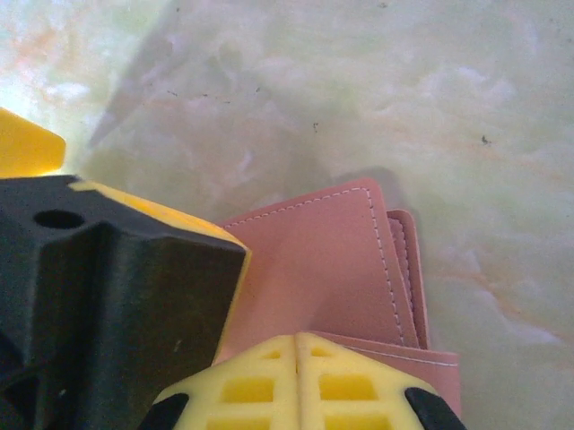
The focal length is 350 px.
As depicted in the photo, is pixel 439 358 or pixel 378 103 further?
pixel 378 103

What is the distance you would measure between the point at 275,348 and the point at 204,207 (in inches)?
2.67

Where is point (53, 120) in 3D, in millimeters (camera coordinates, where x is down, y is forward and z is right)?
(-48, 173, -118)

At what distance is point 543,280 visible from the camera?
0.301 ft

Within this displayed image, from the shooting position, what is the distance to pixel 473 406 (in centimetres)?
9.3

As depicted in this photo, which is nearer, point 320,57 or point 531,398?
point 531,398

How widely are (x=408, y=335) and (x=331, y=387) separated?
36mm

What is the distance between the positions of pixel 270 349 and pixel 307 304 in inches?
1.13

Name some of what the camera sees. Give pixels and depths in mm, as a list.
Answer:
- card holder (333,260): 107 mm

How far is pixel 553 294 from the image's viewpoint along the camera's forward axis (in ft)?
0.297

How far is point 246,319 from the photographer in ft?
0.381

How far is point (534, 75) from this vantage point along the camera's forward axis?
100 mm

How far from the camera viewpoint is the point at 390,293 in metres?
0.100

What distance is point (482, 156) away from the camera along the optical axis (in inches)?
4.00

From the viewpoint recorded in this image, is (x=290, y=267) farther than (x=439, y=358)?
Yes

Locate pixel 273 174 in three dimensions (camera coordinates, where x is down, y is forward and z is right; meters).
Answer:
(-0.015, 0.125, -0.006)

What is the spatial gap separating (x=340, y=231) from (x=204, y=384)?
0.058m

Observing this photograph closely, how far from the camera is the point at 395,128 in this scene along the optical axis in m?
0.112
